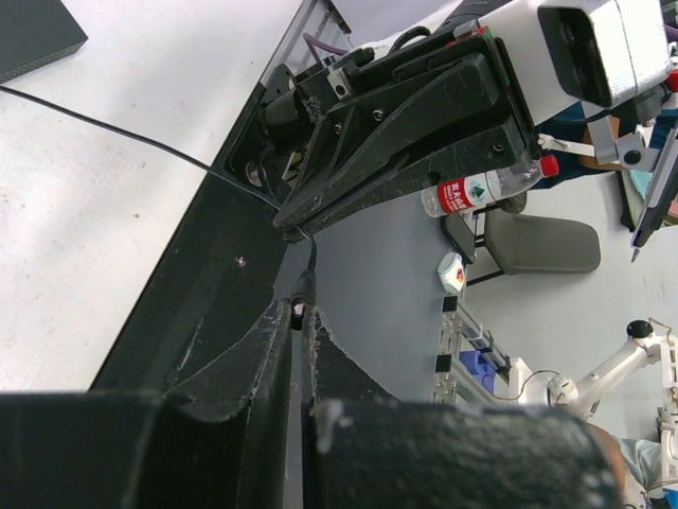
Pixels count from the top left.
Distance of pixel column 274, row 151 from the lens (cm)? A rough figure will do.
About 55 cm from the camera.
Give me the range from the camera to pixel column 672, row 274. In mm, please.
Depth: 2177 mm.
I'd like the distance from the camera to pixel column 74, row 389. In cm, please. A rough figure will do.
The depth is 33 cm.
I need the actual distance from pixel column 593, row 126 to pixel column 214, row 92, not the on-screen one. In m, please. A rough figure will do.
About 0.61 m, straight-line.
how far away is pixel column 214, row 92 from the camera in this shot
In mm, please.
Its depth is about 502 mm.
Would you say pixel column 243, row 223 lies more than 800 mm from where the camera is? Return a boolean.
False
